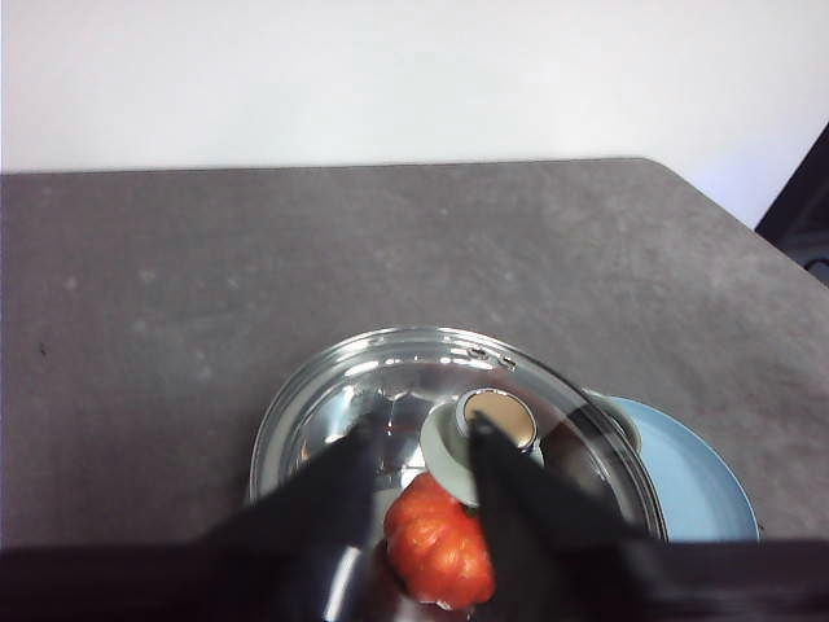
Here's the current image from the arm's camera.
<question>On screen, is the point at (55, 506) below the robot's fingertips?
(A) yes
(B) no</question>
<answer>A</answer>
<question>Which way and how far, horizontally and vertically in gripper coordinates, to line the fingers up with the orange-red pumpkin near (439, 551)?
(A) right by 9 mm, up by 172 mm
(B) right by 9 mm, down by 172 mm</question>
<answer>B</answer>
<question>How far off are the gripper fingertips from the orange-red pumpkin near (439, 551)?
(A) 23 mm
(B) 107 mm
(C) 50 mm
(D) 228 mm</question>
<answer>D</answer>
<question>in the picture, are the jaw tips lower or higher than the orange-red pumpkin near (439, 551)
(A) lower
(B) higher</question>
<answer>B</answer>
